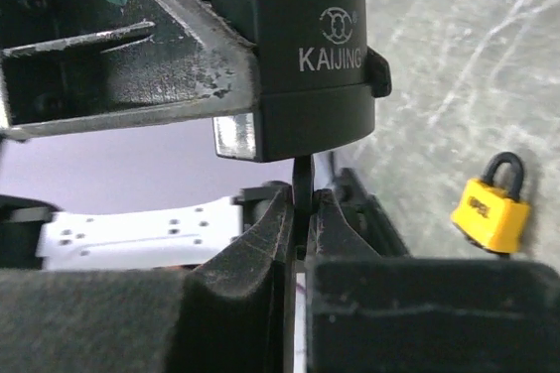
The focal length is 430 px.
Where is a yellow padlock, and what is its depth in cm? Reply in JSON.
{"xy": [490, 213], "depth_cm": 28.4}
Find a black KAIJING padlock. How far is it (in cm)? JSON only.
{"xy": [294, 9], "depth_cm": 10.4}
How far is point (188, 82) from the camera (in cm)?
10.4
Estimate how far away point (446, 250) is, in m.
0.370
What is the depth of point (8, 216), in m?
0.416
